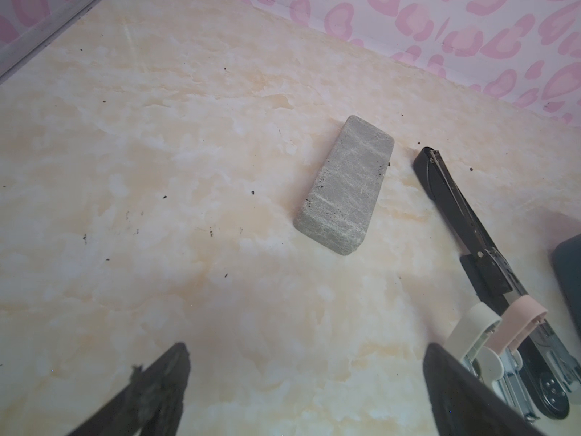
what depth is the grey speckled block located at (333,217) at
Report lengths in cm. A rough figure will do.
Somewhere near 23 cm.

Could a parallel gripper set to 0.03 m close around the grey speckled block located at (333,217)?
no

